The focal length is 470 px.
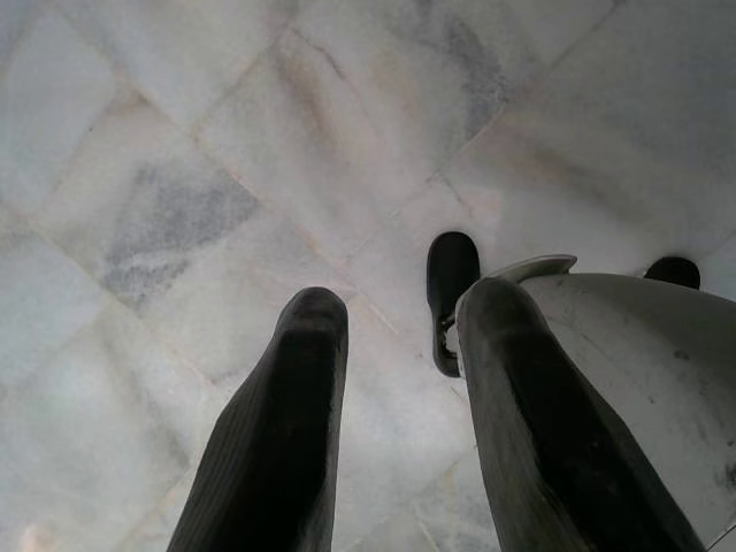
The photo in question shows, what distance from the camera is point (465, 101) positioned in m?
0.606

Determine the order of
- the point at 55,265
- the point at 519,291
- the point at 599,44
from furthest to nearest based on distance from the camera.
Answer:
the point at 55,265, the point at 599,44, the point at 519,291

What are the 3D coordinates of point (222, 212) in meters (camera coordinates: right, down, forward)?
(-0.204, -0.088, 0.643)

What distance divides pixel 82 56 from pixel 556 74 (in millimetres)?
640

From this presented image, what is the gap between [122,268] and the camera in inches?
26.18

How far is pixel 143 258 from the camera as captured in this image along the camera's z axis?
0.660 m

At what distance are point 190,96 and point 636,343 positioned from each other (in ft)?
2.110

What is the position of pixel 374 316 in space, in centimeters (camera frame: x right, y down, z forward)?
(0.4, 5.6, 64.4)

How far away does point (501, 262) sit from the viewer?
24.39 inches

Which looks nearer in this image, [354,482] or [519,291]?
[519,291]

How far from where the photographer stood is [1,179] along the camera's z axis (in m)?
0.663

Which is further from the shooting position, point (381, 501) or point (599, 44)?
point (381, 501)

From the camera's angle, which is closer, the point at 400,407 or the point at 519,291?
the point at 519,291

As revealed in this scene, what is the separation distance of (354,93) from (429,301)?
0.292 metres

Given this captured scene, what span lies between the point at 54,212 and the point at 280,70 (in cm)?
37.9

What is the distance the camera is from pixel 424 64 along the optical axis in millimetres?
615

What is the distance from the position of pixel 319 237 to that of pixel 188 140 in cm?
22.2

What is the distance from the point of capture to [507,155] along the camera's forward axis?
605mm

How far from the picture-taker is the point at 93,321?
67.9 cm

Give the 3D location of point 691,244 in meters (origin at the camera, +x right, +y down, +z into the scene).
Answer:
(0.415, -0.042, 0.603)

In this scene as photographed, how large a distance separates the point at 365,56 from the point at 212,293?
15.14 inches

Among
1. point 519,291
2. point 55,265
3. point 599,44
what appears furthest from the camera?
point 55,265

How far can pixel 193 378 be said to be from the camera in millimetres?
677
